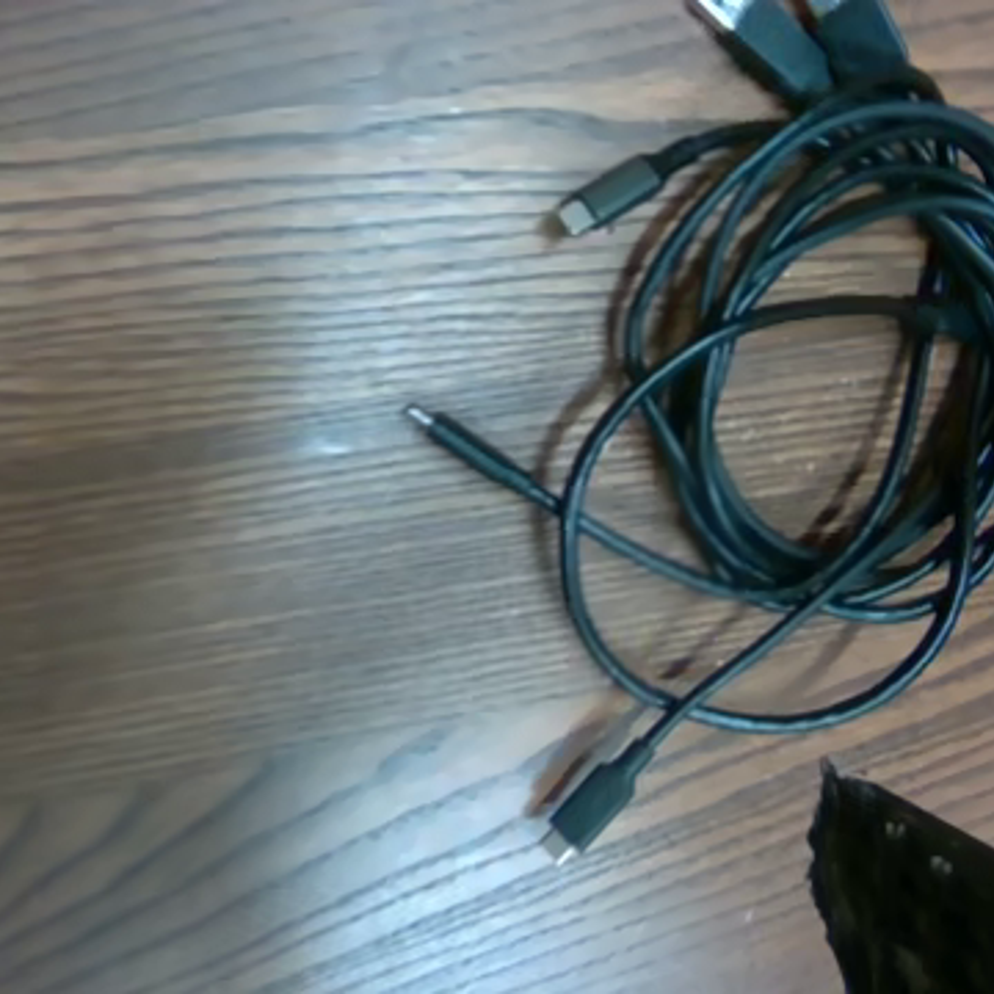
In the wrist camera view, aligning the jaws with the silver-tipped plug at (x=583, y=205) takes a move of 47 millimetres to the right and 40 millimetres up.
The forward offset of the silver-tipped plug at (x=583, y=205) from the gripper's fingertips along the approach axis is 162 millimetres.
